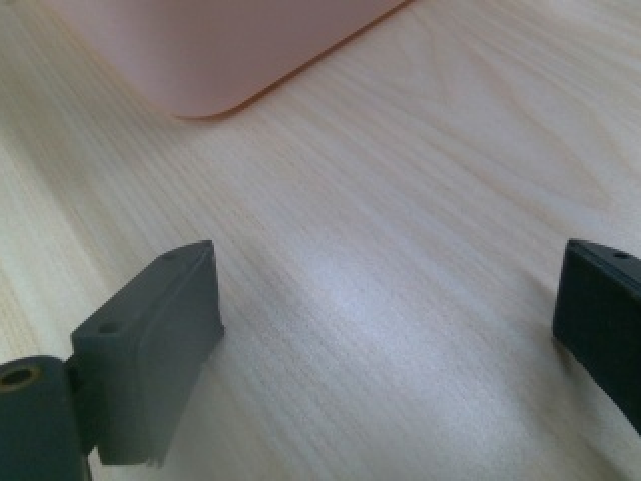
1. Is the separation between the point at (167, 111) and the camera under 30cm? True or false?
True.
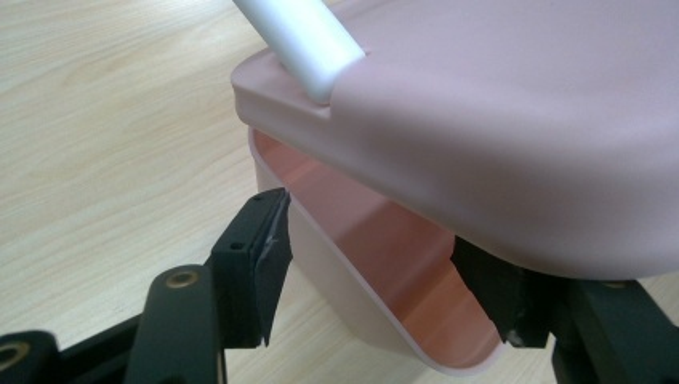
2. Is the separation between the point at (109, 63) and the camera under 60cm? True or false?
True.
